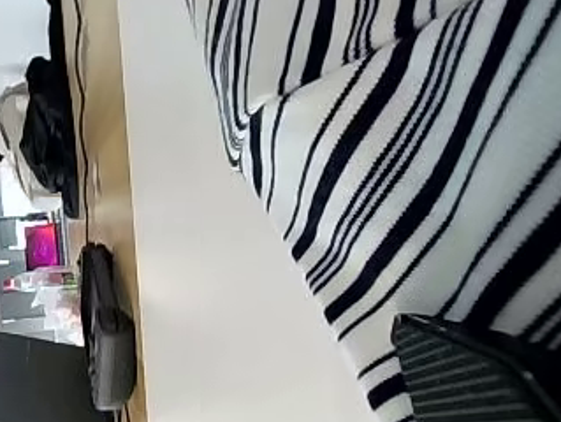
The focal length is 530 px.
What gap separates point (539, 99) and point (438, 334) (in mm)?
36

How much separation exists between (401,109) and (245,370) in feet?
0.401

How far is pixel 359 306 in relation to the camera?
126mm

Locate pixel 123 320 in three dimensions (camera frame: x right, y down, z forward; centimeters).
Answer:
(-13.8, 9.6, 45.0)

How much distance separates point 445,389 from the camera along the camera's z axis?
0.078 meters

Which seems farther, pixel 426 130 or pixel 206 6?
pixel 206 6

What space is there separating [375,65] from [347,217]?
0.032 metres

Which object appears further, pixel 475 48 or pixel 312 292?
pixel 312 292

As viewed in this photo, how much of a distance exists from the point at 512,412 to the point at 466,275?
35mm

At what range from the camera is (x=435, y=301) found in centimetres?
10.5

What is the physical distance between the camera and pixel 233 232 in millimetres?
202

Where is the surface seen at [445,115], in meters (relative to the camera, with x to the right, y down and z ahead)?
(0.028, -0.016, 0.100)

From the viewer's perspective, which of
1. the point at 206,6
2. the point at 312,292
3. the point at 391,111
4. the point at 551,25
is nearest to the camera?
the point at 551,25

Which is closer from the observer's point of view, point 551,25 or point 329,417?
point 551,25

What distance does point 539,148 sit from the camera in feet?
0.281

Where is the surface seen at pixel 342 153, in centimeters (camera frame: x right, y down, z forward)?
(1.3, -1.2, 12.8)

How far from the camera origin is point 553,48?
8.3cm

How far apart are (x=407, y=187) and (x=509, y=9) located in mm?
33

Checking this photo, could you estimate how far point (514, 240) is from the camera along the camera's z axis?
3.50 inches

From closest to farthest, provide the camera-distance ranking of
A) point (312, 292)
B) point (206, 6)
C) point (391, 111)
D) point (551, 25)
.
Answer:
point (551, 25) → point (391, 111) → point (312, 292) → point (206, 6)

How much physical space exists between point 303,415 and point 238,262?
66 mm

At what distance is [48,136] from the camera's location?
3.832ft

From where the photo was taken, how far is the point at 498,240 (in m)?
0.092
